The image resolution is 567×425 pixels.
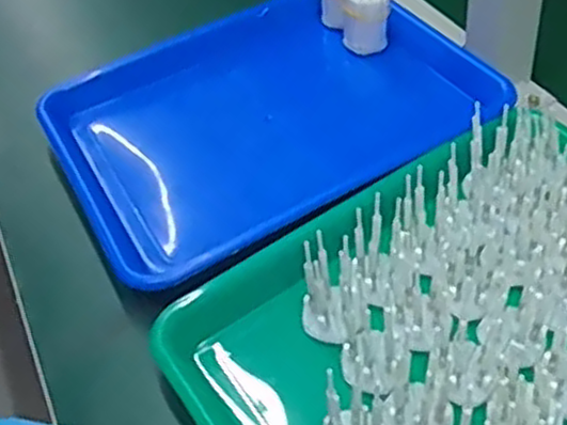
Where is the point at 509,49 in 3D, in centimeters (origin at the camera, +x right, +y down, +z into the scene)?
(18.0, -13.0, 59.1)

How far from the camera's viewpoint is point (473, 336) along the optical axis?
0.454 m

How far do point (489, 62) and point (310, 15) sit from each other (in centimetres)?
18.5

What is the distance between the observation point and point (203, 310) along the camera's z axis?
1.602 feet

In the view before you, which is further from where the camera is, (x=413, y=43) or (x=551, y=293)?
(x=413, y=43)

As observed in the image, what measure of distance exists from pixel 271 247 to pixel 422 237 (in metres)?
0.098

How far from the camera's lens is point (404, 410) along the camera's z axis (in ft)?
1.402

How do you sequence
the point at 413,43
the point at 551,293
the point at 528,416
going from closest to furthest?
the point at 528,416 → the point at 551,293 → the point at 413,43

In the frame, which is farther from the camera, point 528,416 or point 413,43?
point 413,43

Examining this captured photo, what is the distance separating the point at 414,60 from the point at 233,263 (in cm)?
25.7

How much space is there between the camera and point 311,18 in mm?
704

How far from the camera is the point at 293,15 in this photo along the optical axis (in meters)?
0.698

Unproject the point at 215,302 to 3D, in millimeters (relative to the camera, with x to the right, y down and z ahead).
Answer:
(-44, 56, 492)

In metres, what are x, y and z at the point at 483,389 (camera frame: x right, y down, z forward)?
(0.110, 0.096, 0.433)

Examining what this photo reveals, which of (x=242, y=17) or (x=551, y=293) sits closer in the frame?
(x=551, y=293)

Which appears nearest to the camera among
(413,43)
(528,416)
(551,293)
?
(528,416)

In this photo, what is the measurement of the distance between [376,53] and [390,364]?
317 mm

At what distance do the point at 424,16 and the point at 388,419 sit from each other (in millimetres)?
380

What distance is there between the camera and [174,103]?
66.8 centimetres

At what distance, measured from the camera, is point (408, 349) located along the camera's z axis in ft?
1.472

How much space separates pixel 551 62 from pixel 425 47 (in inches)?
6.33

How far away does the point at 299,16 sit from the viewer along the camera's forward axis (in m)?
0.700

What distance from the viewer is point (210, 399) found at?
47.7cm
